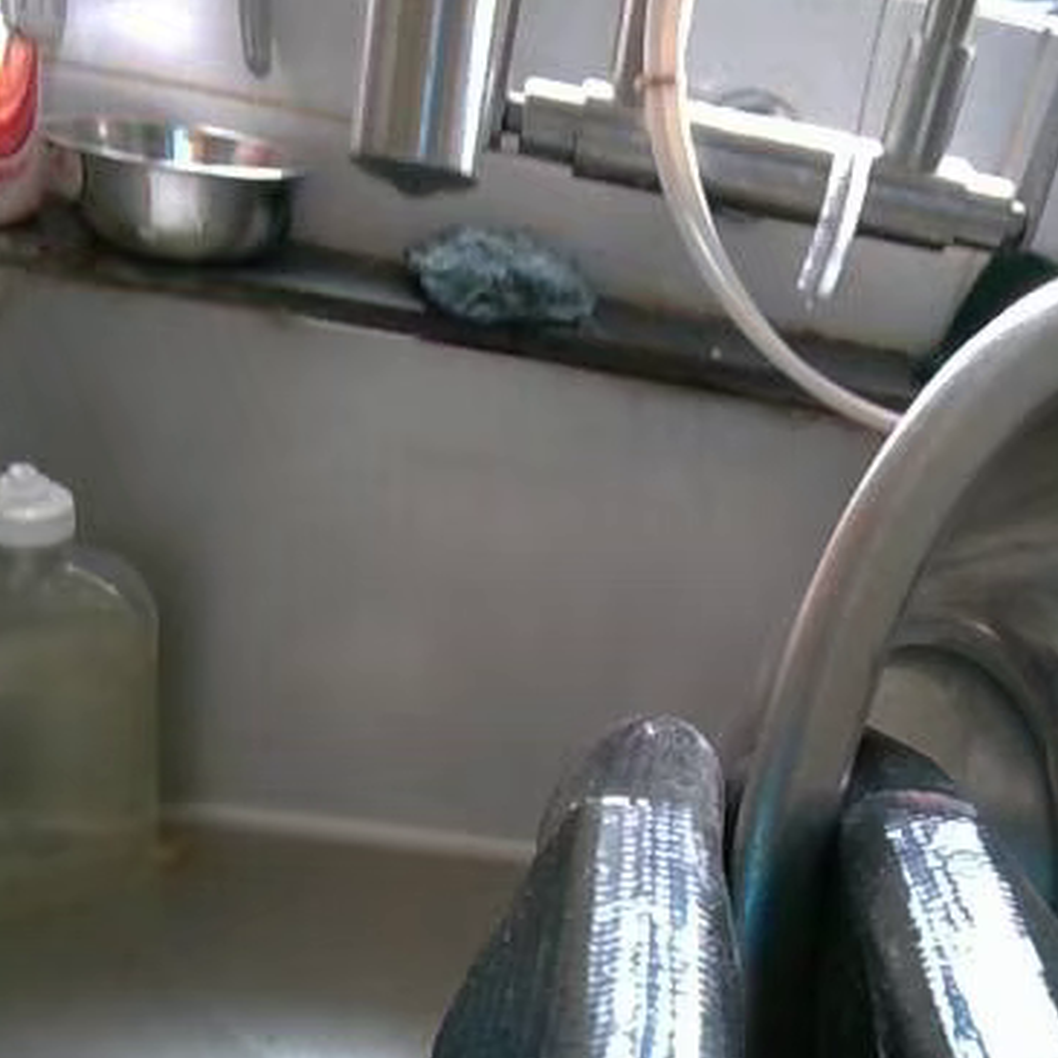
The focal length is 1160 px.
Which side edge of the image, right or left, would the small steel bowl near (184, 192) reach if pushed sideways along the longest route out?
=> Right
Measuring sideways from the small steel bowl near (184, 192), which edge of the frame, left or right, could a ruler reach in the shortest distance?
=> Left
